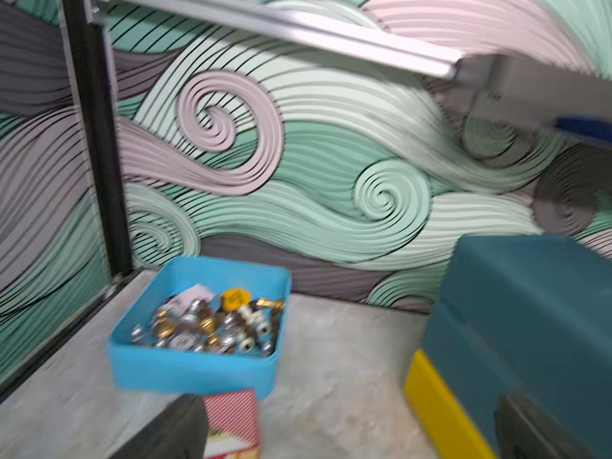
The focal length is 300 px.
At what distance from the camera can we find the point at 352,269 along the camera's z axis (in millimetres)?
586

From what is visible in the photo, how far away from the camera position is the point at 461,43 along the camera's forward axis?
1.347 ft

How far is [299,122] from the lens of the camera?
48.7 centimetres

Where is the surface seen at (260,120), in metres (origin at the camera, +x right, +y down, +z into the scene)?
(-0.067, -0.161, 0.495)

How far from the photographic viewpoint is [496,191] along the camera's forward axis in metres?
0.49

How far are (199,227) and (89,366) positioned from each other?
245mm

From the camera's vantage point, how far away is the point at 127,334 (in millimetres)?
404

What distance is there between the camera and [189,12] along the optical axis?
420 mm

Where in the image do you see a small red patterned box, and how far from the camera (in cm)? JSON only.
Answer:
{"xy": [232, 423], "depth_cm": 33.6}

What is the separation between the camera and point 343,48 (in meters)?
0.41

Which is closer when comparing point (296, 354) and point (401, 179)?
point (296, 354)

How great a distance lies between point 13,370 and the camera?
430 mm

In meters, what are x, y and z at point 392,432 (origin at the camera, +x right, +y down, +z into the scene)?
(0.108, 0.233, 0.356)

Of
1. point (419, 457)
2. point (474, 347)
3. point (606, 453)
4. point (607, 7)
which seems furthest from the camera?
point (607, 7)

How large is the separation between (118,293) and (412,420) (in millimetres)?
489

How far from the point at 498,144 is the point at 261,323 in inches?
18.18

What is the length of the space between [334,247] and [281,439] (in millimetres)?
308

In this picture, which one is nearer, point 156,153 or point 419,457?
point 419,457
